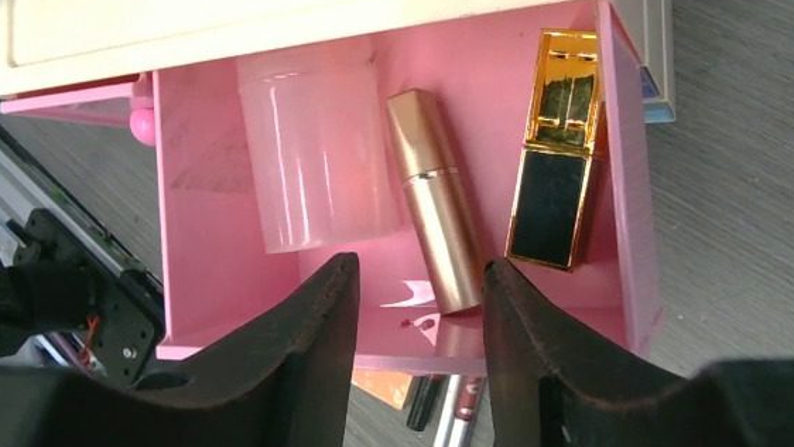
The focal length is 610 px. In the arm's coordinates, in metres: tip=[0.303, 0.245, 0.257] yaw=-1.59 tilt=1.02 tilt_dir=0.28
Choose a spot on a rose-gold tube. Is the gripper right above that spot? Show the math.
Rose-gold tube: pixel (442, 221)
Going straight down, the gripper lands at: (593, 250)
Error right in the image ≈ -0.017 m
Error up in the image ≈ 0.013 m
Image right, in the arm's axes = (cos(yaw), sin(yaw)) = (cos(-1.59), sin(-1.59)) = (-0.019, -1.000)
Image up, in the arm's axes = (-sin(yaw), cos(yaw)) = (1.000, -0.019)
Move = error right × image right + error up × image up = -0.017 × (-0.019, -1.000) + 0.013 × (1.000, -0.019) = (0.013, 0.017) m
New position = tip + move = (0.303, 0.245) + (0.013, 0.017) = (0.316, 0.262) m
Distance to move = √(0.013² + 0.017²) = 0.021 m
Lined up (within 0.02 m)? 0.021 ≥ 0.02, so no
